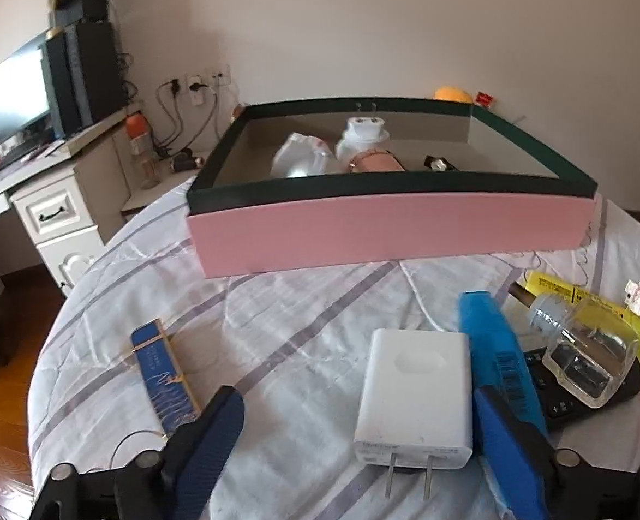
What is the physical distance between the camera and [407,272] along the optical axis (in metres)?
0.198

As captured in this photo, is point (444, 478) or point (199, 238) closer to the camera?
point (444, 478)

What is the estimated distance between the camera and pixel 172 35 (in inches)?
37.83

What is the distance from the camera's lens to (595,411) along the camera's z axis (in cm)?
10.3

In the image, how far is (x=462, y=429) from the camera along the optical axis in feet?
0.291

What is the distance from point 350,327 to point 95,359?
0.480ft

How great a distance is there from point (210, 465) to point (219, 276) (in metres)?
0.140

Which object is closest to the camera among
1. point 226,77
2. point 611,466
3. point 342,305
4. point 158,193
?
point 611,466

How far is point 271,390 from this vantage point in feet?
0.457

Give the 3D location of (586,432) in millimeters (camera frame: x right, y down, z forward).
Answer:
(119, 75, 100)

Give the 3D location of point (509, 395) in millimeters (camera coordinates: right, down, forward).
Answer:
(69, 49, 102)

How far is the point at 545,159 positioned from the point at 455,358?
23.2 cm

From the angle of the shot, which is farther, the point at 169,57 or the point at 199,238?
the point at 169,57

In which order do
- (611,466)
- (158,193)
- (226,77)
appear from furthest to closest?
(226,77), (158,193), (611,466)

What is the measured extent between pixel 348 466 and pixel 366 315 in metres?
0.080

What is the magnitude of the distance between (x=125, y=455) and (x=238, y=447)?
0.182ft

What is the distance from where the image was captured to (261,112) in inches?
14.08

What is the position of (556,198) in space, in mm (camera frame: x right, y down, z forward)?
(156, -47, 183)

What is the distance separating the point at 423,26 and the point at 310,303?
1310 millimetres

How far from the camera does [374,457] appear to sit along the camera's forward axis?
9.9 cm

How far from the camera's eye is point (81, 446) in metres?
0.113

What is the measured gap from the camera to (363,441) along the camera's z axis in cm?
9.3

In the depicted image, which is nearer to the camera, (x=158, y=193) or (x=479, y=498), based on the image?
(x=479, y=498)
